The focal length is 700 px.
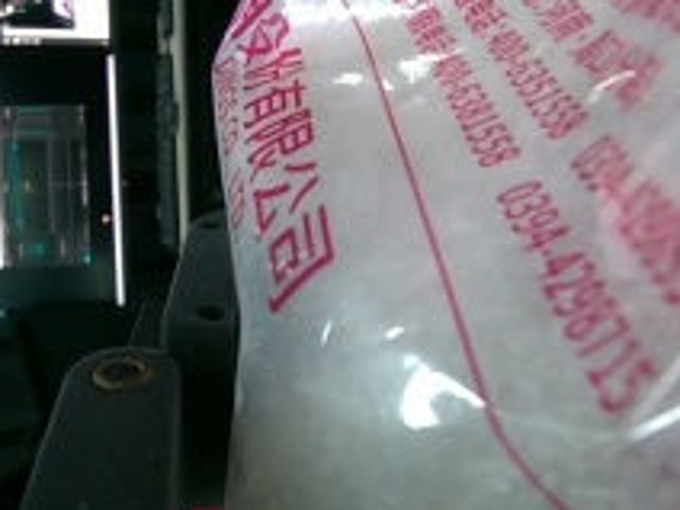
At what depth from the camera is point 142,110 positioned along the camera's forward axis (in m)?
1.621

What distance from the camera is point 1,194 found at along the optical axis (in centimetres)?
152.8

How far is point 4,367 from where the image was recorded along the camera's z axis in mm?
1795

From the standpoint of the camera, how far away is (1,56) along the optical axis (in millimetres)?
1507

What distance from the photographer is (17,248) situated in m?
1.543

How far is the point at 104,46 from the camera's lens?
154.2 centimetres

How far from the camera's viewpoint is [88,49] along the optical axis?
5.050 ft

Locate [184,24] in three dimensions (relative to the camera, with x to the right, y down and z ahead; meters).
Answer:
(-0.265, -0.390, 1.168)

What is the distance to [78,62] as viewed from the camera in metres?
1.538

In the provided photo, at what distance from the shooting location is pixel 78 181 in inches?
61.12

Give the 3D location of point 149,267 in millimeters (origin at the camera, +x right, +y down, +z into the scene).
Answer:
(-455, 31, 1626)

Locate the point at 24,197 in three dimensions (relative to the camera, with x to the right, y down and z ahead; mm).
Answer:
(-719, -131, 1535)
